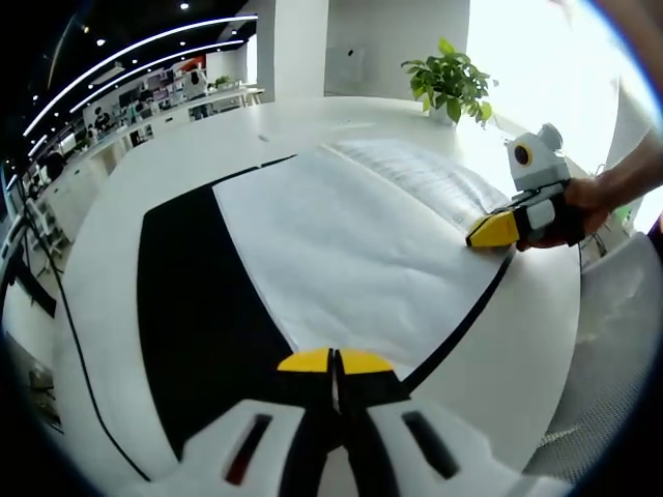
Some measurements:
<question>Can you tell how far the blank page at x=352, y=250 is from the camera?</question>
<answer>0.178m</answer>
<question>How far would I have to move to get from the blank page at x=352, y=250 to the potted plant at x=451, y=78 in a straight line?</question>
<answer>0.822m</answer>
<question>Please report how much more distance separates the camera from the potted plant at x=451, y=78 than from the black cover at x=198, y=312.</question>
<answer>0.393m</answer>
